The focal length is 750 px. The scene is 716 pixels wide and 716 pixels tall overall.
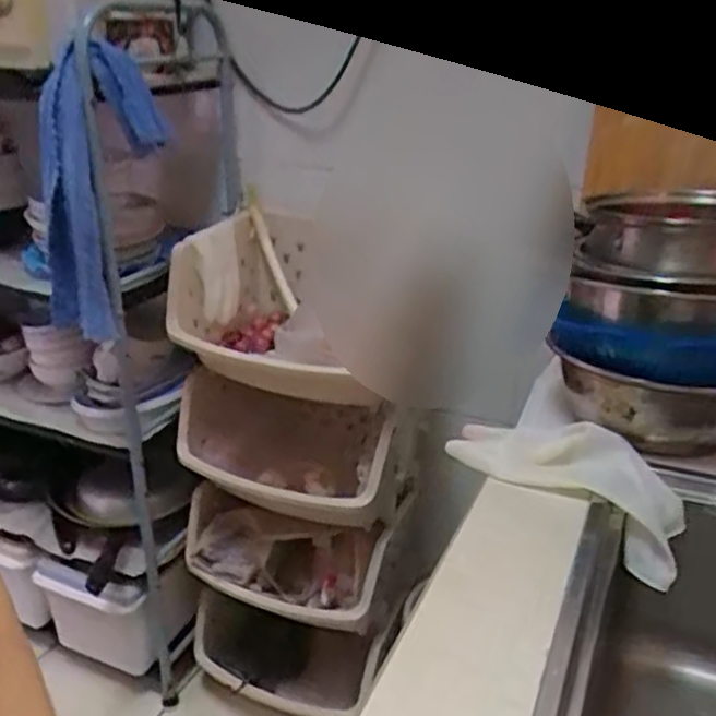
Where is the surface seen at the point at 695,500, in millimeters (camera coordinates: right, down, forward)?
(330, 139, 732)

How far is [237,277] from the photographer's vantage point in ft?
4.455

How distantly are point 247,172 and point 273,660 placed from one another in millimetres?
942

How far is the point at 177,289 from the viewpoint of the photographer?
119.5 centimetres

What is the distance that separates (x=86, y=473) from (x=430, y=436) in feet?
2.069

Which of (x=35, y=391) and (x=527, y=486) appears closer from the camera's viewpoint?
(x=527, y=486)

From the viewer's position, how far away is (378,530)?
114.2 cm

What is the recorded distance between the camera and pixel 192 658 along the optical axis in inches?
54.31

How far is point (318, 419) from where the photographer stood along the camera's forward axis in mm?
1243

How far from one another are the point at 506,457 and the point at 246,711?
2.765 ft

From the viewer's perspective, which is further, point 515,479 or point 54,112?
point 54,112

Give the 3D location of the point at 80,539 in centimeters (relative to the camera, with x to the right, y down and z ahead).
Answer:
(-50.2, 32.9, 135.5)

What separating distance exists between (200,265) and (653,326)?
2.674 feet

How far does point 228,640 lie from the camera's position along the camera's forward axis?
1348 mm

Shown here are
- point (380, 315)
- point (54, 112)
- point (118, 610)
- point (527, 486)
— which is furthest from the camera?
point (118, 610)

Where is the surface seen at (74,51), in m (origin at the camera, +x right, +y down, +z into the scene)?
(-0.383, -0.414, 1.013)

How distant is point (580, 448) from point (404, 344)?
0.523m

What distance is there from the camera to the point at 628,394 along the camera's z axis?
2.430 ft

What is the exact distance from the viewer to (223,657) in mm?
1358

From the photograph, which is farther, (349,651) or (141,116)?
(349,651)

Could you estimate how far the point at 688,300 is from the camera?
2.138ft

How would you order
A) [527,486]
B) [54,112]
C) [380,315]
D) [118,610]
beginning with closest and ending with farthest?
[527,486], [54,112], [380,315], [118,610]

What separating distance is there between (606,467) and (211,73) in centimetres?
100.7
